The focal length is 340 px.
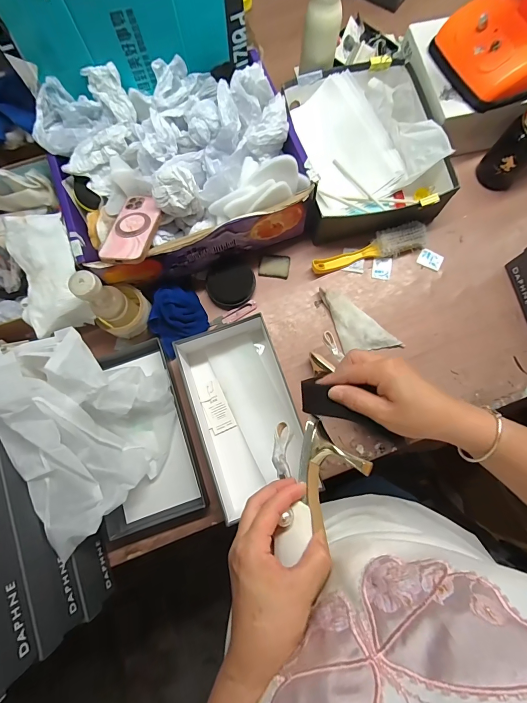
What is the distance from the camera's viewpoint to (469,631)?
0.663 ft

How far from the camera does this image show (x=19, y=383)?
45.4 centimetres

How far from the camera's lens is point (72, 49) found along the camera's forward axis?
51.4 centimetres

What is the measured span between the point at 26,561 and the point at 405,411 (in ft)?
1.558

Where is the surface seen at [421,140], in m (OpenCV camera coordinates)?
(0.286, -0.382, 0.621)

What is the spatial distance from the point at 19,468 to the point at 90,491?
0.104 m

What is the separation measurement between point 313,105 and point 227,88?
0.256 metres

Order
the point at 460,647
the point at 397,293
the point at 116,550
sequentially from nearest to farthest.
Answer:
the point at 460,647 < the point at 116,550 < the point at 397,293

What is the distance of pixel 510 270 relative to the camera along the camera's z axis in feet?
2.147

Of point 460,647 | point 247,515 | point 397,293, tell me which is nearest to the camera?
point 460,647

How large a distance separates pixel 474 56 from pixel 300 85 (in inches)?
11.81

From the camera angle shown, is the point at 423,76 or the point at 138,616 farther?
the point at 138,616

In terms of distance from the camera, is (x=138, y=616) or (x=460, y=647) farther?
(x=138, y=616)

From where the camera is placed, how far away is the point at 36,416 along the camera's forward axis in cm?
44.6

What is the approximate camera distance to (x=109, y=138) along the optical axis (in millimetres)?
556

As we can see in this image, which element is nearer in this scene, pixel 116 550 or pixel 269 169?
pixel 269 169

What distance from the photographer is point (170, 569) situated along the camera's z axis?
1290 millimetres

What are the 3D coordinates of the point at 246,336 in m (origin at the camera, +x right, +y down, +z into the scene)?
(-0.031, -0.029, 0.638)

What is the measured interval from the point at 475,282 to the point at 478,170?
0.810 ft

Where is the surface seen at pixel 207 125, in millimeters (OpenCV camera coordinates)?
(-86, -345, 523)

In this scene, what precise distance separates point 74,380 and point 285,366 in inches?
13.91

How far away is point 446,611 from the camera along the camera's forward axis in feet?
0.713

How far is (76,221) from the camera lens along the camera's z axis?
565 mm
